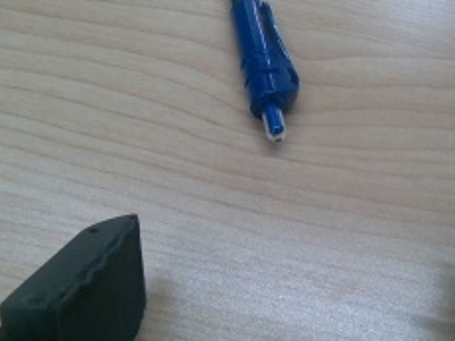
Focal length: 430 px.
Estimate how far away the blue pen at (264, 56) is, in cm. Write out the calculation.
Actual span ≈ 1.5 cm
Edges: (241, 62), (287, 52)
Span in pixels = √((287 − 241)² + (62 − 52)²) = 47 px
Depth = focal length × actual span ÷ span in pixels = 430 × 1.5 ÷ 47 = 13.7 cm
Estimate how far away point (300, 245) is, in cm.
11.1
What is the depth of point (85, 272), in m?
0.068
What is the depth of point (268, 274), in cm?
10.7
